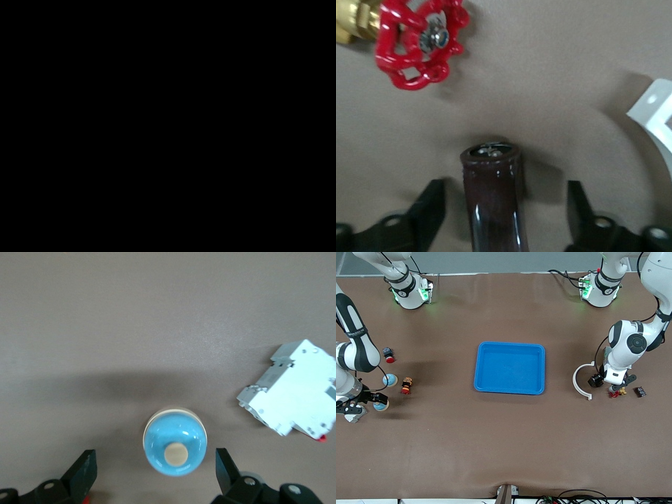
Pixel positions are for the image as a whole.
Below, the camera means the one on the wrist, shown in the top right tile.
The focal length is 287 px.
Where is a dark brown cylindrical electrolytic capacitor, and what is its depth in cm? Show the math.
Location: (495, 198)
Opposite edges: (467, 209), (521, 203)
Size in the image = sqrt((521 - 467)**2 + (209 - 203)**2) = 54 px
Physical size ~ 2.6 cm
Distance = focal length * physical size / size in the image = 287 * 2.6 / 54 = 13.8 cm
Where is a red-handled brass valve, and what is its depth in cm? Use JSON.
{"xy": [403, 25], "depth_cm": 10.4}
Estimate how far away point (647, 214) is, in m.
0.163
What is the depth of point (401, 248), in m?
0.089
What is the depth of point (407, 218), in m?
0.116
